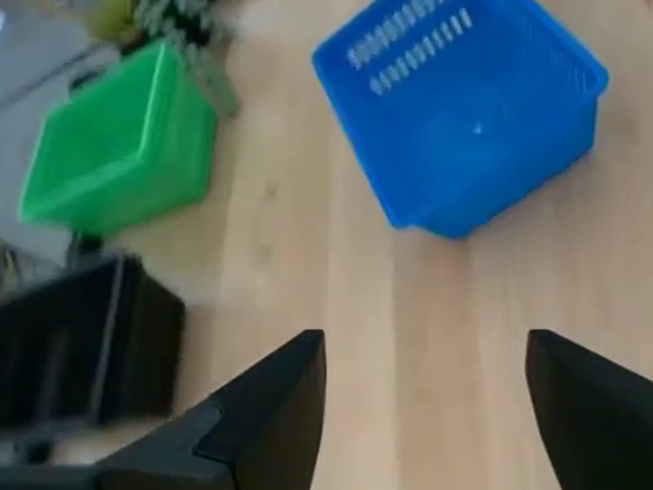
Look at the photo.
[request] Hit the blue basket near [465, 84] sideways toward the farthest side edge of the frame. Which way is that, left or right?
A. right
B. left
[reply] B. left
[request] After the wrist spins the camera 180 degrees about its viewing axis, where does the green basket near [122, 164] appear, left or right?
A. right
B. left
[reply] A. right
